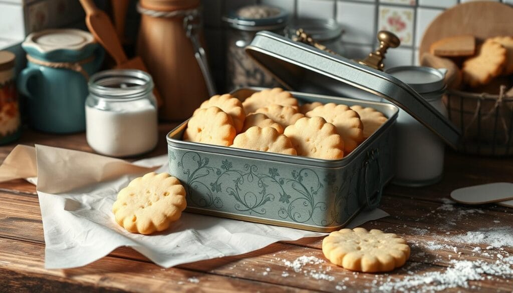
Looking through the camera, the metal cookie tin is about 91.5 cm away.
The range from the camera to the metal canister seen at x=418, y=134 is 100.9 cm.
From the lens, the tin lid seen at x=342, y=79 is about 95.2 cm away.
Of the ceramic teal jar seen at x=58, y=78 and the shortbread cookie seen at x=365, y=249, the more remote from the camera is the ceramic teal jar.
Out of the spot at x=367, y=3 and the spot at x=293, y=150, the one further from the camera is the spot at x=367, y=3.
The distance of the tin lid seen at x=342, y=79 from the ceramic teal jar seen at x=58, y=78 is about 31.9 cm.
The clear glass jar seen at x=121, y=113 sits 106.3 cm from the camera.
